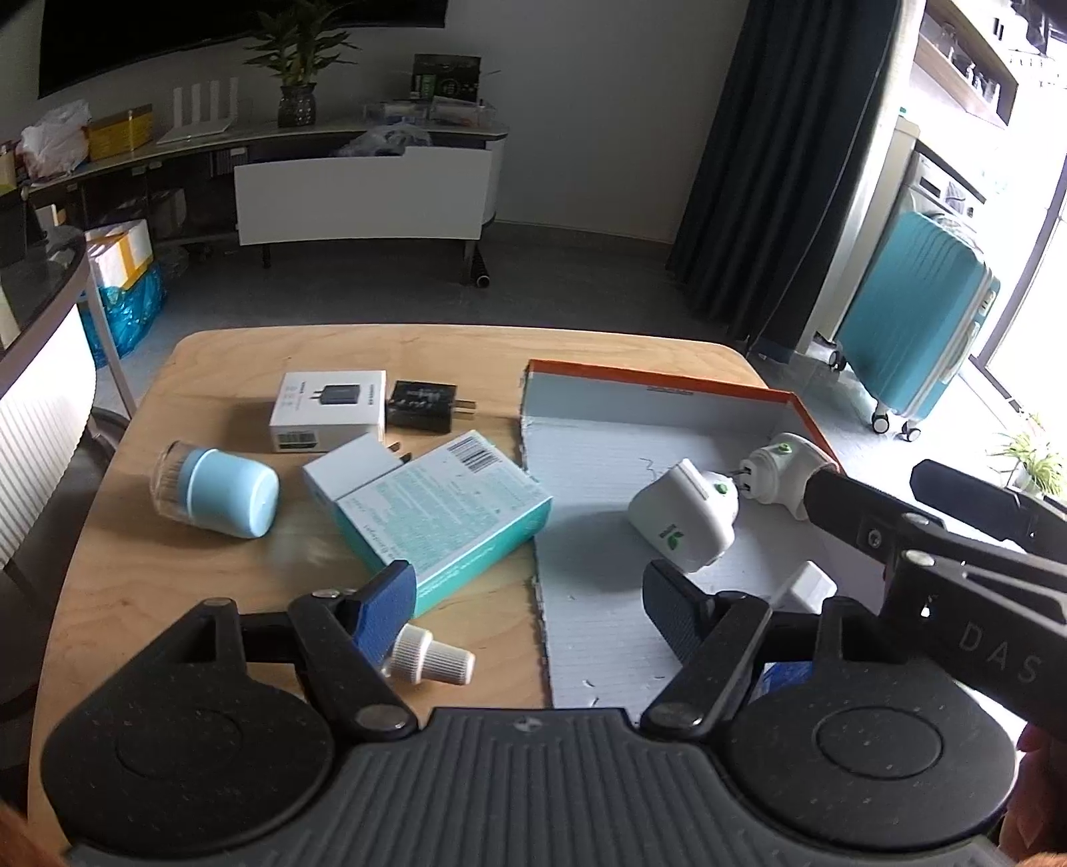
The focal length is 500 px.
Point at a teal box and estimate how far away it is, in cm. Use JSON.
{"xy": [443, 517], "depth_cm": 23.7}
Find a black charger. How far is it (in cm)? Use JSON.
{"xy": [423, 406], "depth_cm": 30.9}
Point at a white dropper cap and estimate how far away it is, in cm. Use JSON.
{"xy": [433, 659], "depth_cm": 19.2}
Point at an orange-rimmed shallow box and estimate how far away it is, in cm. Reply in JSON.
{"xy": [666, 386], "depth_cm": 33.5}
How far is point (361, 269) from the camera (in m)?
1.23
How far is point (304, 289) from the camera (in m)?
1.13
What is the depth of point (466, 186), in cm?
95.3
